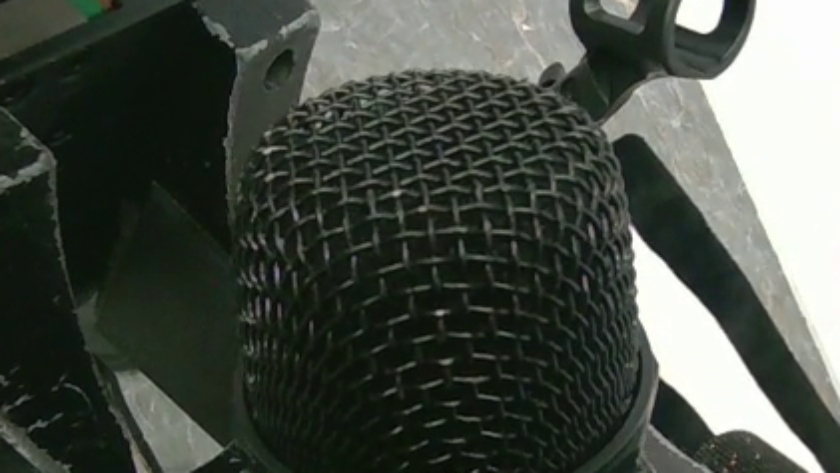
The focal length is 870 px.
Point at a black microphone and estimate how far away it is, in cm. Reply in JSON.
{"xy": [449, 374], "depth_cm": 8.4}
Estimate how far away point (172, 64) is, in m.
0.14
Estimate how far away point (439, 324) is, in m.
0.08
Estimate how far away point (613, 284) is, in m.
0.09
